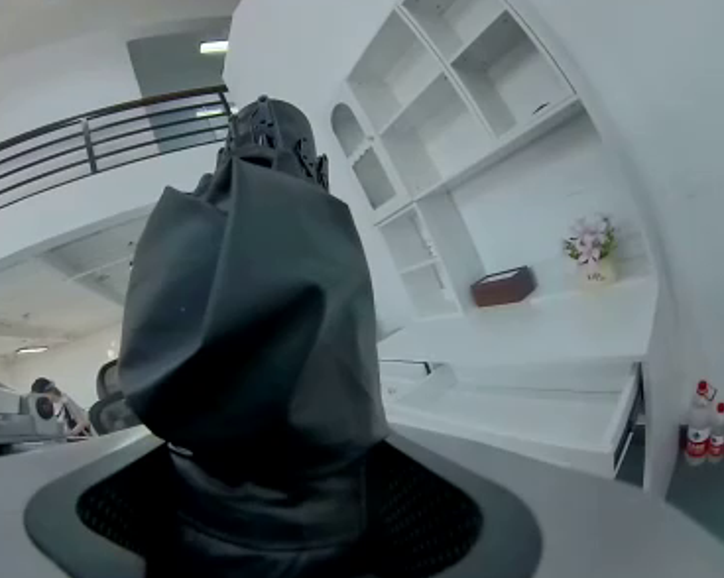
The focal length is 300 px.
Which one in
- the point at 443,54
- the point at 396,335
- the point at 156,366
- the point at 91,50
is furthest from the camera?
the point at 91,50

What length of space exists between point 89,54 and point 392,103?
11.744ft

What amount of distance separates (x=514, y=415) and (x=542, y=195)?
0.771 m

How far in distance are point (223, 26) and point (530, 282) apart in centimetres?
438.6

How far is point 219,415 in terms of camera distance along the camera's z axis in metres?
0.069

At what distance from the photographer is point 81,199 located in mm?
1705

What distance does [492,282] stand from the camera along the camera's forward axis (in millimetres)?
1149

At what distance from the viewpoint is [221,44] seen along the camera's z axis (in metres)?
2.902

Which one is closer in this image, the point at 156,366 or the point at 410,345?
the point at 156,366

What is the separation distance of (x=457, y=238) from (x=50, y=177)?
326.8 cm

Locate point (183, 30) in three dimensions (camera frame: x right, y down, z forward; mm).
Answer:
(-1987, -3273, 2520)

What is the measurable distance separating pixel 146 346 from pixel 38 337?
670.1 centimetres

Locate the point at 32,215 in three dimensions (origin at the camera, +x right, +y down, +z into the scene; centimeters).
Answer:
(-262.3, -62.5, 144.5)

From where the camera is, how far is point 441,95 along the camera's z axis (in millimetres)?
1042

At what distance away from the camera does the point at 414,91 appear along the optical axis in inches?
48.24

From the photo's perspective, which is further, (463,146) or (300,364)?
(463,146)

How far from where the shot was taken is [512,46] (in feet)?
2.755

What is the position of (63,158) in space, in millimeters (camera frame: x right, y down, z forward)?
(-2663, -1257, 1725)

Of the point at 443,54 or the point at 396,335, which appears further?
the point at 396,335

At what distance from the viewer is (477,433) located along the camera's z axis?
20.84 inches

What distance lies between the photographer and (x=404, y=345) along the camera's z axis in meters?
1.180

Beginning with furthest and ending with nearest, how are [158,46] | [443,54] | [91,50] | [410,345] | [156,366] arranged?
[158,46]
[91,50]
[410,345]
[443,54]
[156,366]

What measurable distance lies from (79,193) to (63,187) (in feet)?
0.559
